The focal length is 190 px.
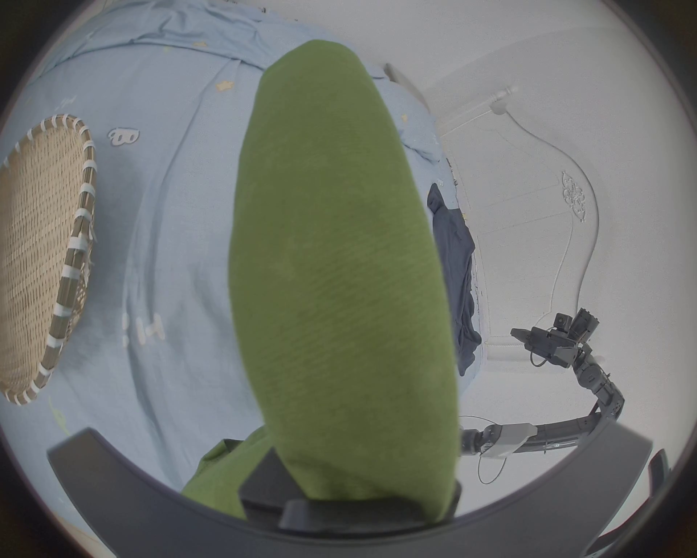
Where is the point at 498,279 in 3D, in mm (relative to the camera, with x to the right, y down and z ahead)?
(700, 3, 730)

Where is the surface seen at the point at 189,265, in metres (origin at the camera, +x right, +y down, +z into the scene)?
(-0.172, -0.015, 0.166)

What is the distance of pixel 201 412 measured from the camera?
0.476 feet

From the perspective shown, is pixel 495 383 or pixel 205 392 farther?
pixel 495 383

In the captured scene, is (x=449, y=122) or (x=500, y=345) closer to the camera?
(x=500, y=345)

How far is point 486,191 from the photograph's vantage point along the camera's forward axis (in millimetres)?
759

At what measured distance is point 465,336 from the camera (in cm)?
58.7

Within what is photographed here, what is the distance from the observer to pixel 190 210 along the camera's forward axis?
17.0 cm

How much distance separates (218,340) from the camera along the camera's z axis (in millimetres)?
176

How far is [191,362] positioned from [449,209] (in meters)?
0.91

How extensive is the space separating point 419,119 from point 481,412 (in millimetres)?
1166

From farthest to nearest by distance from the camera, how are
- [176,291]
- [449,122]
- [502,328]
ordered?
1. [449,122]
2. [502,328]
3. [176,291]

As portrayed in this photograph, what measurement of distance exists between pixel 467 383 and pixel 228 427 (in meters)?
0.79

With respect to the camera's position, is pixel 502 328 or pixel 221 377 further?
pixel 502 328

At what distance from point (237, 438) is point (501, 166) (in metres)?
1.27

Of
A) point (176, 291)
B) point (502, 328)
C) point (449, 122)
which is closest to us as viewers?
point (176, 291)

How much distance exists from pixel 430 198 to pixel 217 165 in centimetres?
59.6

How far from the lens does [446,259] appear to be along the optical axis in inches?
21.85

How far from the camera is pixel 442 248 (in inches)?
22.01

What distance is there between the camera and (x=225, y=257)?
0.19m

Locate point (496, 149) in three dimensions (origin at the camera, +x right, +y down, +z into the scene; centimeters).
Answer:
(76.4, -66.7, 68.5)

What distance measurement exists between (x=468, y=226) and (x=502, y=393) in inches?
32.31

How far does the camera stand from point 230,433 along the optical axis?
0.517 feet
